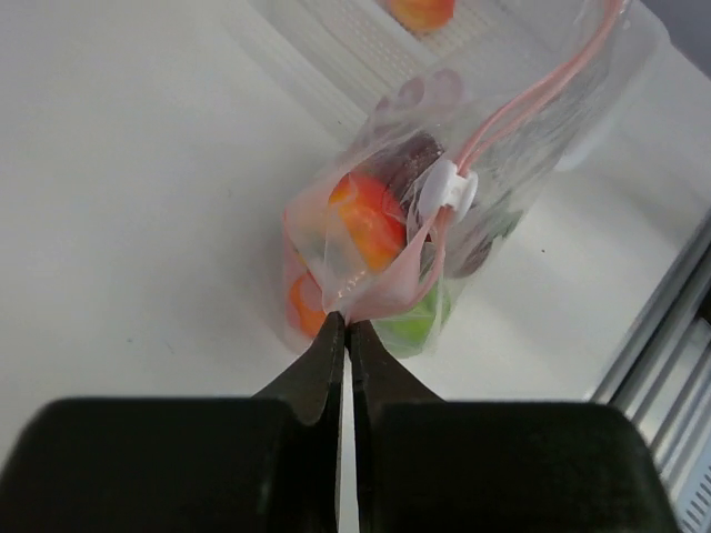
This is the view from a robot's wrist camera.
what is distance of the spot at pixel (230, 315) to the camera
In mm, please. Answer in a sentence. Seen from the camera, the spot at pixel (230, 315) lies at a depth of 393 millimetres.
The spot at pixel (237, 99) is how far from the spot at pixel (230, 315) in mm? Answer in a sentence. From the spot at pixel (230, 315) to the spot at pixel (237, 99) it is 235 millimetres.
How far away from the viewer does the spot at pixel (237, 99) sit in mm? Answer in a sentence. Along the camera's viewing axis, the spot at pixel (237, 99) is 460 millimetres out.
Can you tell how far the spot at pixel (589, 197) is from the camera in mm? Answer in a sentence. By my estimate, the spot at pixel (589, 197) is 513 millimetres from the camera.
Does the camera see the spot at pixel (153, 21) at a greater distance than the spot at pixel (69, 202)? Yes.
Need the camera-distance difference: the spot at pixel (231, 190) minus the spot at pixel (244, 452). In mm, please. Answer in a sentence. In this image, the spot at pixel (231, 190) is behind the spot at pixel (244, 452) by roughly 398 millimetres.
